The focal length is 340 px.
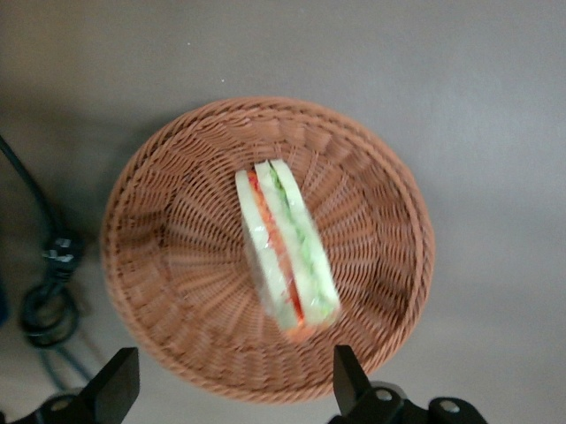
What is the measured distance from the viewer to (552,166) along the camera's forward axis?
1.060ft

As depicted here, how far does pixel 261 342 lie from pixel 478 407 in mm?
268

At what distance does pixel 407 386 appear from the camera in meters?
0.390

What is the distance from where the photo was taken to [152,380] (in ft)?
1.278

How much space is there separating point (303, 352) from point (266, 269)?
145 millimetres

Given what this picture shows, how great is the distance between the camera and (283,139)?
29.7cm

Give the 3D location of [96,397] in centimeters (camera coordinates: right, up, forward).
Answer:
(-6.0, -5.7, 10.8)

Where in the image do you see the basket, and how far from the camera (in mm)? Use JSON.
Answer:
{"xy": [177, 265], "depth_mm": 330}

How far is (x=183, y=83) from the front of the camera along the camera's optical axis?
308 millimetres

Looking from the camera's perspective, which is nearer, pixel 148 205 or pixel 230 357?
pixel 148 205

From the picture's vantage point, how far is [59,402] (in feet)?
0.331

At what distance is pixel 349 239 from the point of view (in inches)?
12.81

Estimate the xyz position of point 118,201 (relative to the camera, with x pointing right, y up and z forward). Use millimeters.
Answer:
(-140, 12, 285)

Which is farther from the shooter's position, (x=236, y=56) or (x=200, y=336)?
(x=200, y=336)

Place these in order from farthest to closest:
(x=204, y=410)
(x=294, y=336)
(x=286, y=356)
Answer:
(x=204, y=410) > (x=286, y=356) > (x=294, y=336)

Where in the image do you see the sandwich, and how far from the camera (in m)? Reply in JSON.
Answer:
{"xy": [286, 252], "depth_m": 0.253}

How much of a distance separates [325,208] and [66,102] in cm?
25.7

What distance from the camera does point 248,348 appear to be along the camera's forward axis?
0.349 meters

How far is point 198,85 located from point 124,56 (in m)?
0.069
